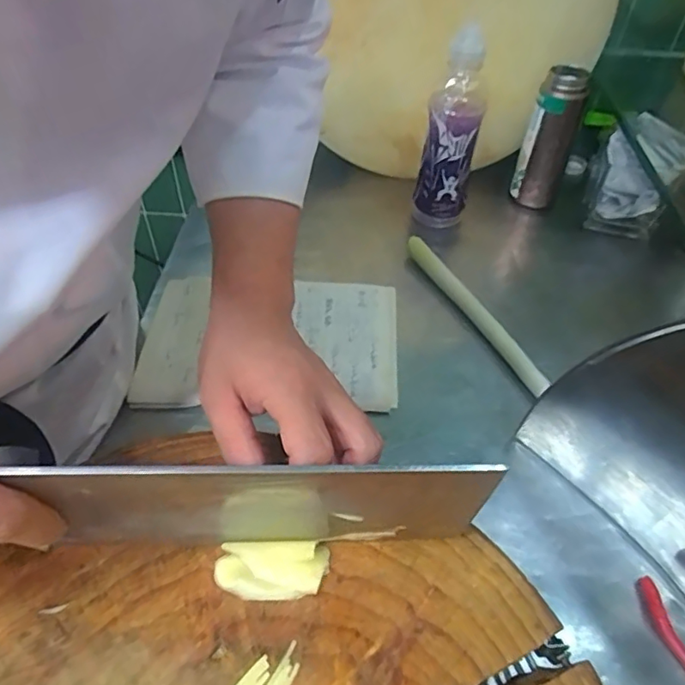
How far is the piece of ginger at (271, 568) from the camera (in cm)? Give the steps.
Edges: (214, 571), (328, 571)
Physical size ~ 6.3 cm
Size in pixels = 328 - 214 = 114 px
Focal length ~ 550 px
Depth = focal length * physical size / size in pixels = 550 * 6.3 / 114 = 30.4 cm
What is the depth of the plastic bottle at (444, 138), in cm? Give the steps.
Edges: (474, 23), (429, 227)
Physical size ~ 25.4 cm
Size in pixels = sqrt((474 - 429)**2 + (227 - 23)**2) = 209 px
Depth = focal length * physical size / size in pixels = 550 * 25.4 / 209 = 66.8 cm
